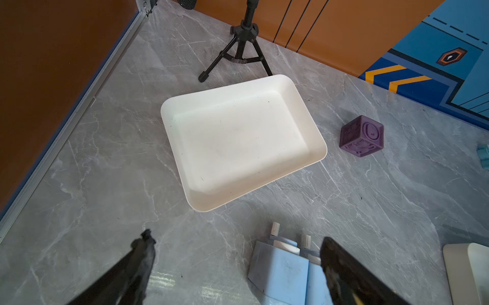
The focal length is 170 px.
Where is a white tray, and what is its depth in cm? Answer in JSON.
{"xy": [243, 134], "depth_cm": 34.4}
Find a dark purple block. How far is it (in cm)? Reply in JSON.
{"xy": [362, 134], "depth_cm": 34.6}
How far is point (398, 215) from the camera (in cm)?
36.6
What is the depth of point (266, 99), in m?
0.385
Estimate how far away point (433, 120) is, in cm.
49.9
